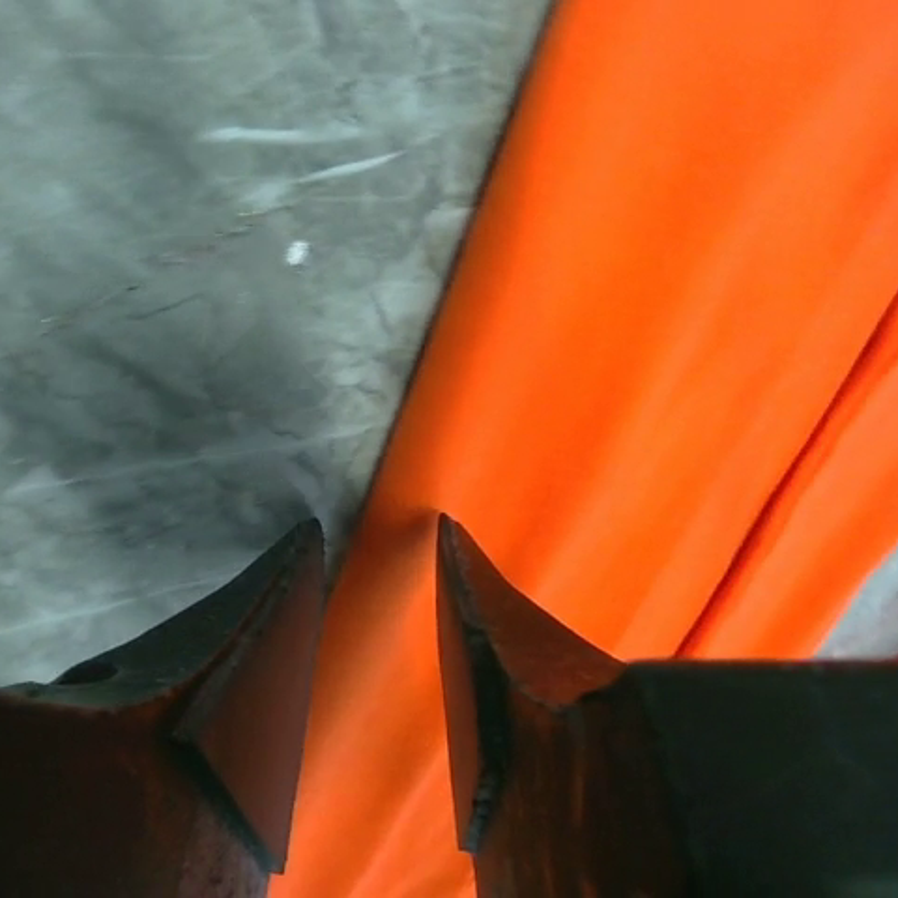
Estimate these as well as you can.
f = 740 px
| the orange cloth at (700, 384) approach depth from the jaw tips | 4.1 cm. |
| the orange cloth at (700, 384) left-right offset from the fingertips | 7.6 cm to the right. |
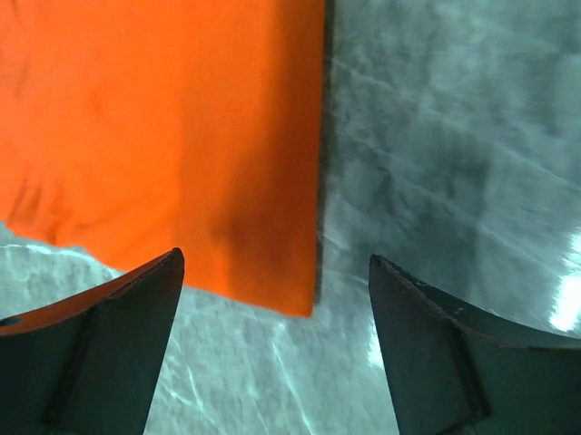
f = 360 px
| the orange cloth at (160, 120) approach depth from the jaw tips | 7.4 cm. |
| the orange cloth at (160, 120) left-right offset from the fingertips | 6.2 cm to the left. |
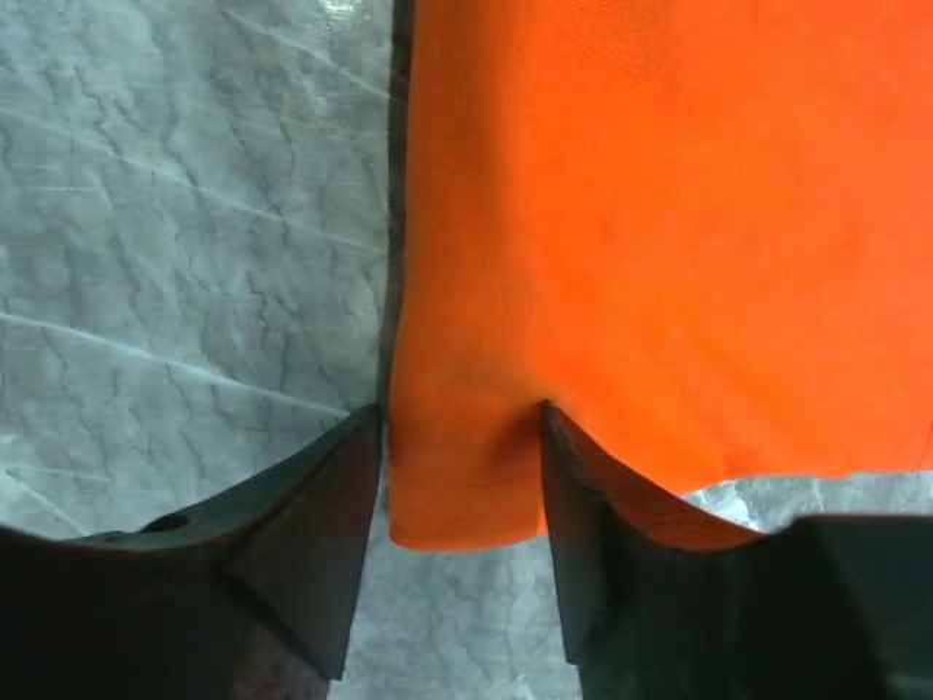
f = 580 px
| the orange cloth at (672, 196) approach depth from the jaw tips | 4.1 cm. |
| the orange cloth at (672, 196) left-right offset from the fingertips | 5.4 cm to the right. |
